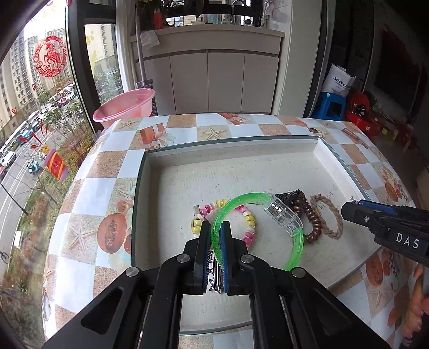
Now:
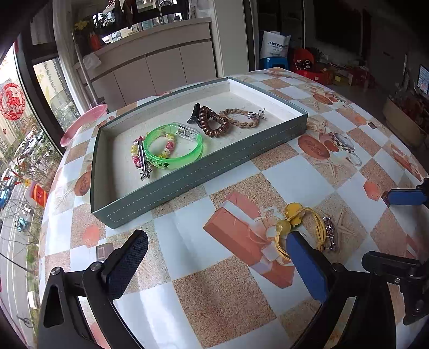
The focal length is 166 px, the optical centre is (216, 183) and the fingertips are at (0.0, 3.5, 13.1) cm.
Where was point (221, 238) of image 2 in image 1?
out of view
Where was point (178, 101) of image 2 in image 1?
[256, 148]
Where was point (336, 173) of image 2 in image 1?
[379, 303]
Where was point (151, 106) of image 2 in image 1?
[222, 146]
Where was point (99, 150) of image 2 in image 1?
[141, 191]
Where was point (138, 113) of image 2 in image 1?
[203, 150]
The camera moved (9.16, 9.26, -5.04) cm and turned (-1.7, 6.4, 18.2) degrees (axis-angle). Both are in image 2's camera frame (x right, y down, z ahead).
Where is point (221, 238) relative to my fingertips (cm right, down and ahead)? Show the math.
In image 1: out of view, so can't triangulate
Estimated depth ~ 14.0 cm
Right of the camera ~ 0.5 cm
Down from the camera ~ 4.8 cm
Offset = (right, down, depth) - fingertips = (0.5, 4.8, 14.0) - (0.0, 3.5, 13.1) = (0.5, 1.3, 0.9) cm
Between the fingers? maybe
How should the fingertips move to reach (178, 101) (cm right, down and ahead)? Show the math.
In image 1: (256, 148)
Lens distortion: too large to triangulate
Estimated depth ~ 29.5 cm
Right of the camera ~ -7.5 cm
Down from the camera ~ -16.4 cm
Offset = (right, down, depth) - fingertips = (-7.5, -16.4, 29.5) - (0.0, 3.5, 13.1) = (-7.5, -19.9, 16.4) cm
Between the fingers? no
